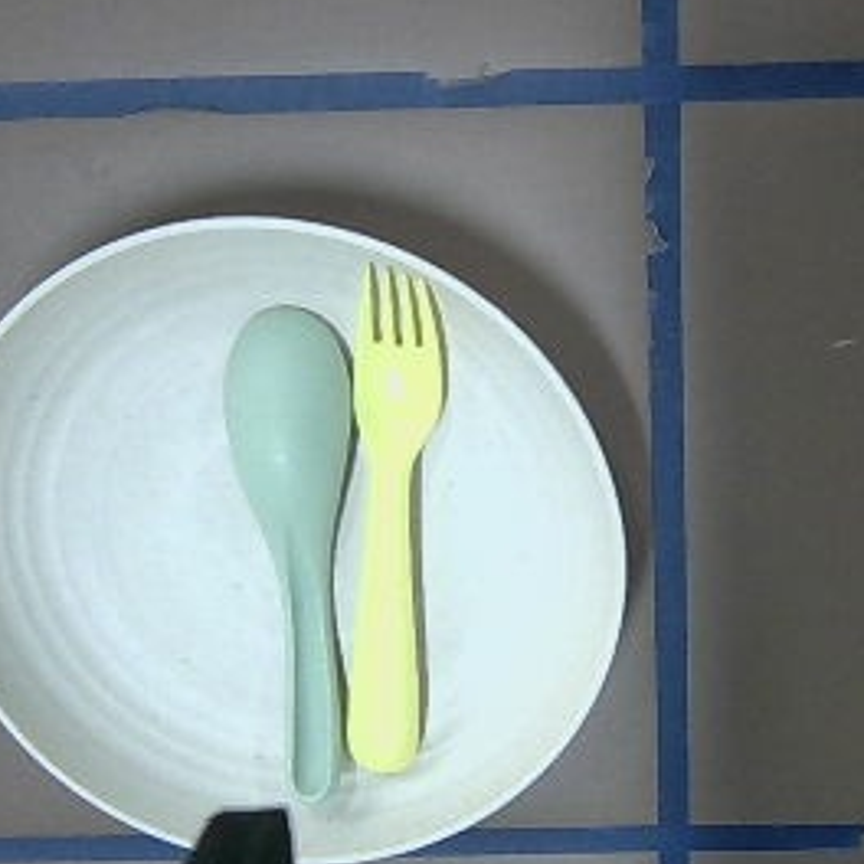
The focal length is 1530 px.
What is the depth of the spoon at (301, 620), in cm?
47.1
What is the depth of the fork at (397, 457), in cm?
47.3
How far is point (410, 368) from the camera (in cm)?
43.1
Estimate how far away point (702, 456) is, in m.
0.453
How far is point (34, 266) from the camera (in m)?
0.436
